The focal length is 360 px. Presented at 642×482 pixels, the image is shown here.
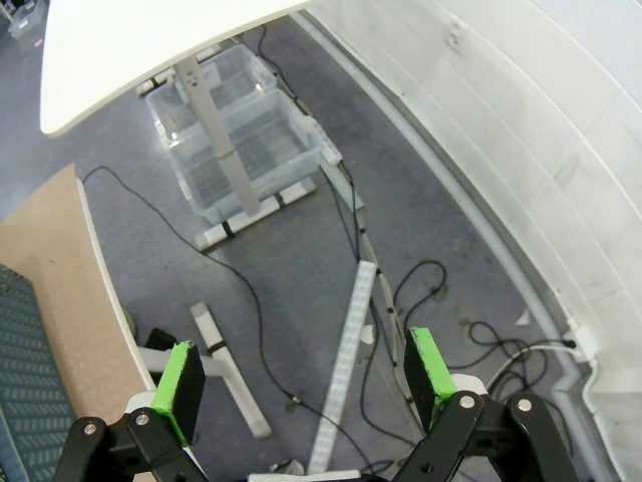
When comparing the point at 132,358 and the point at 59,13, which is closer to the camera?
the point at 132,358

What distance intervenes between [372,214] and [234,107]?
0.702m

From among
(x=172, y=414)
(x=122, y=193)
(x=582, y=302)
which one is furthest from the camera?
(x=122, y=193)

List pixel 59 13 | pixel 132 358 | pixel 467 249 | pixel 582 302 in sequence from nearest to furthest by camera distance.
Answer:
pixel 132 358, pixel 59 13, pixel 582 302, pixel 467 249

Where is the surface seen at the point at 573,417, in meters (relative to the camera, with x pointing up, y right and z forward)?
(-0.613, 0.930, 1.009)

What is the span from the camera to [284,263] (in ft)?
4.289

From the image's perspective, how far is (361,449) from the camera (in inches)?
42.37

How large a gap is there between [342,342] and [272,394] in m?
0.294

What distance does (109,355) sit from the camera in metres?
0.356

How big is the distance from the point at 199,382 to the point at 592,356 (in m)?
1.328

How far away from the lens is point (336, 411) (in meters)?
1.120

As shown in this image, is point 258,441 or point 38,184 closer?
point 258,441

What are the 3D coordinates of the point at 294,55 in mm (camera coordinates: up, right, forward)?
(976, -129, 1662)

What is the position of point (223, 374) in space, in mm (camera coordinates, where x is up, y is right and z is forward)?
(-390, -304, 1079)

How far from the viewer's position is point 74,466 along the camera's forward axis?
64 mm

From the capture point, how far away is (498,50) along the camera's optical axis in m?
0.808

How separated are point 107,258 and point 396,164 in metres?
1.256

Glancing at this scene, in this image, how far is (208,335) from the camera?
121.2cm

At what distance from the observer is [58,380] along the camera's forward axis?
0.344 metres

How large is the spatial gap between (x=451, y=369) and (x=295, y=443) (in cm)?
58.2

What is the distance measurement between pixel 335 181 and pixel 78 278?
110.4cm

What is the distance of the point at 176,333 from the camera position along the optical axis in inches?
49.01

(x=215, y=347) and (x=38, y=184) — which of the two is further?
(x=38, y=184)
